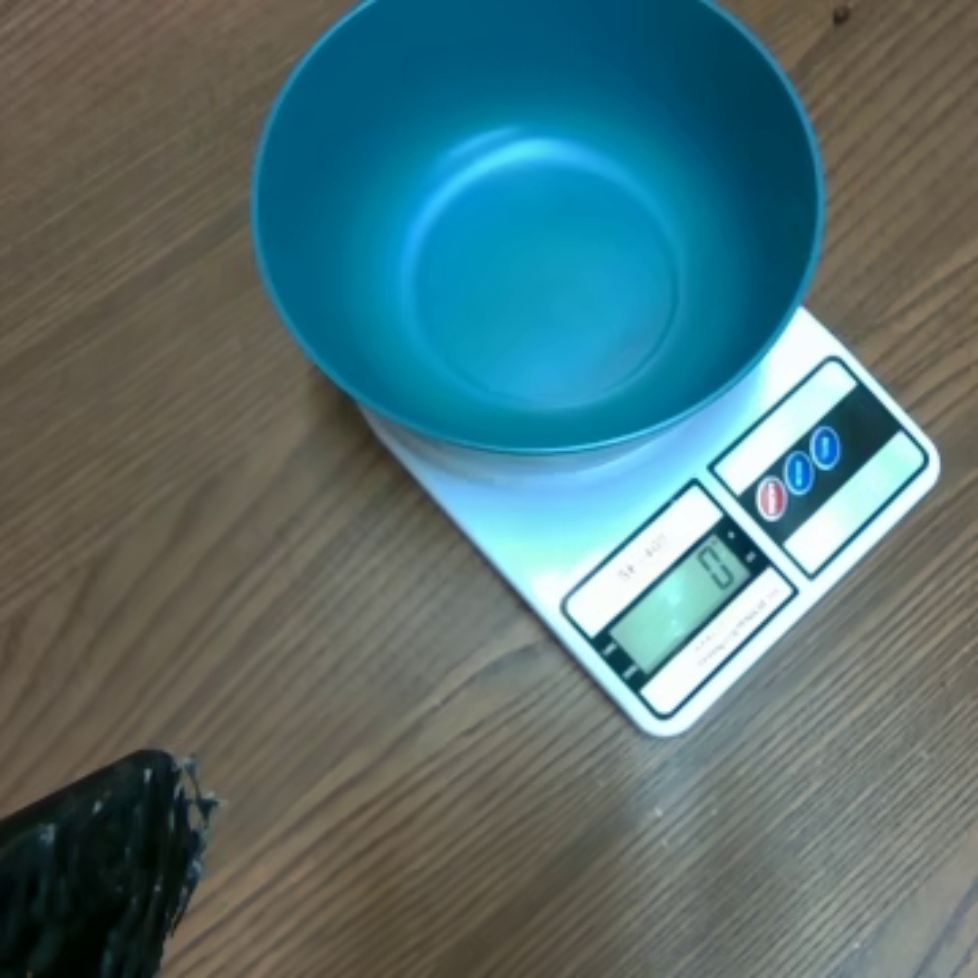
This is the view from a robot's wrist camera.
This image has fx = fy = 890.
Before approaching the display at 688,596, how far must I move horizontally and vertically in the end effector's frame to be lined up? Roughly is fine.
In the gripper frame, pointing the fingers straight at the display at 688,596 calls for a shift of 1 in to the right and 4 in down.
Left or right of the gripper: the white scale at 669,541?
The answer is right.
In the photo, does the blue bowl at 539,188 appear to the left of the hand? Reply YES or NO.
YES.
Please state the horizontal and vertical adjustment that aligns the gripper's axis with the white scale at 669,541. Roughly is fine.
Go 1 in to the right and 3 in down.
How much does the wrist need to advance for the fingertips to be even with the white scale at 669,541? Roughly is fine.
I'd say 8 in.
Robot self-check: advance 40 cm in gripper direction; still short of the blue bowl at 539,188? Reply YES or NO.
NO.
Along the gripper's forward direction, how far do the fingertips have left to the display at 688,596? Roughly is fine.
8 in more.
